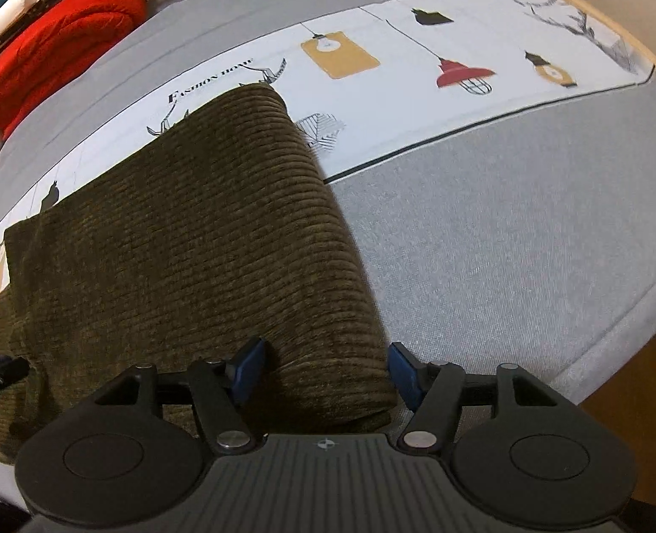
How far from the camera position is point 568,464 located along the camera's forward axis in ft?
0.128

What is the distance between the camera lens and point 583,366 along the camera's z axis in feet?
0.489

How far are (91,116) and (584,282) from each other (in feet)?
2.263

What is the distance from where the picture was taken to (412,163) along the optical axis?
0.751 ft

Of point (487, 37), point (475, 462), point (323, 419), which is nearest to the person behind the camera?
point (475, 462)

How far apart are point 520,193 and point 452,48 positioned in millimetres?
225

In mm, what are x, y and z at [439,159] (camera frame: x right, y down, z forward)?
(87, -84, 227)

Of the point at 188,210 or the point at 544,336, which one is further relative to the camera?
the point at 188,210

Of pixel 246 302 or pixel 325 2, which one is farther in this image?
pixel 325 2

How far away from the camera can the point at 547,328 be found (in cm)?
16.5

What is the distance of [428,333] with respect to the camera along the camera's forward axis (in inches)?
7.05

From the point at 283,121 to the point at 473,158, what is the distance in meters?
0.150

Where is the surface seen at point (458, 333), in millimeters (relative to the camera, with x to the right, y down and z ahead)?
(79, 40, 176)

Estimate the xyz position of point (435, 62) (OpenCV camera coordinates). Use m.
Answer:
(0.118, -0.228, 0.283)

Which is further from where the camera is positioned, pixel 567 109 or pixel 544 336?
pixel 567 109

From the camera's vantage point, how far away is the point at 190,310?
0.542ft

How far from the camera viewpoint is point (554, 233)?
188 millimetres

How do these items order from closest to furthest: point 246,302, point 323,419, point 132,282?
point 323,419 → point 246,302 → point 132,282

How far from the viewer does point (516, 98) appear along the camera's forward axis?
24.6 cm

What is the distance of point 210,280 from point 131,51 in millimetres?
695

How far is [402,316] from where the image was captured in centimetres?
18.6

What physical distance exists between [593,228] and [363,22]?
0.385 meters

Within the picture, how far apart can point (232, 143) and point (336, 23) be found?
1.023 ft
